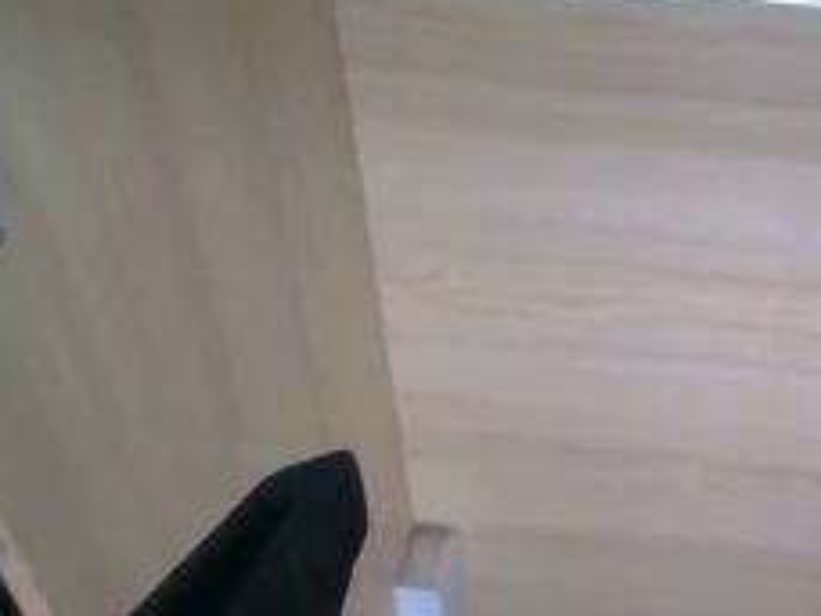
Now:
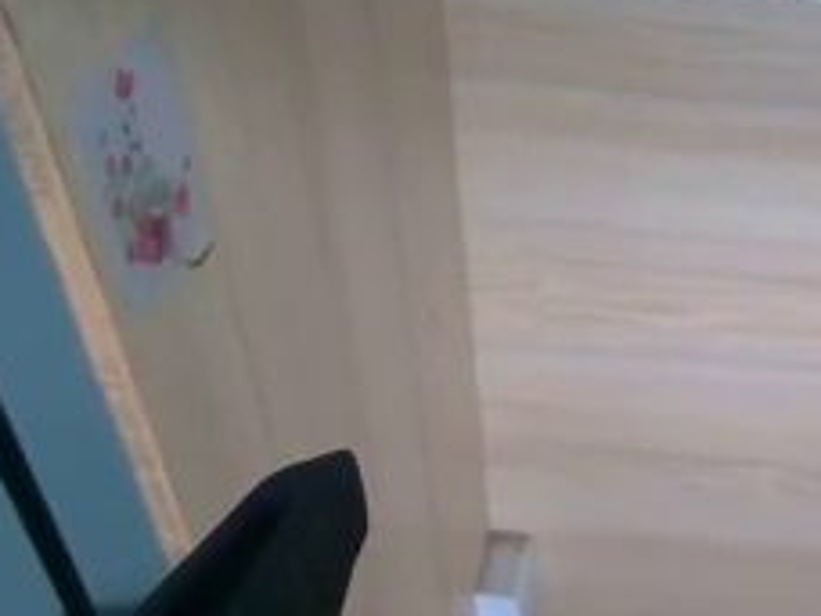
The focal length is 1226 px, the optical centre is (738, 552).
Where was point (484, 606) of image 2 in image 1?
[404, 599]
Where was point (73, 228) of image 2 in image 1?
out of view
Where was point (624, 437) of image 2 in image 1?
[540, 430]
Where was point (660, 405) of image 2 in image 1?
[574, 398]
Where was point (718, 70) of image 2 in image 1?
[611, 61]
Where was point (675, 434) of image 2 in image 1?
[590, 427]
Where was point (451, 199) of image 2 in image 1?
[350, 190]
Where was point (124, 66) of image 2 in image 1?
out of view
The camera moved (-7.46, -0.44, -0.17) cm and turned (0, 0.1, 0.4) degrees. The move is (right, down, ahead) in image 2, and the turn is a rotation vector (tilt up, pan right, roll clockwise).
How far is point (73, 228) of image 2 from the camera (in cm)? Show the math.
Match in image 1: out of view, so can't triangulate
Depth ≈ 38.1 cm
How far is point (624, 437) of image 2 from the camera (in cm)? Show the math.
Match in image 1: (540, 430)
Lens distortion: small
Without the rotation = (540, 430) rotated by (0, -0.1, -0.4) degrees = (537, 431)
Parallax in x = 537 − 624 = -87 px
Pixels from centre = 537 − 738 = -201 px
Depth = (focal length × move right − pixels from centre × move ahead) ÷ parallax = (1226 × (-7.46) − (-201) × (-0.17)) ÷ (-87) = (-9145.96 − 34.17) ÷ (-87) = -9180.13 ÷ (-87) = 105.5 cm
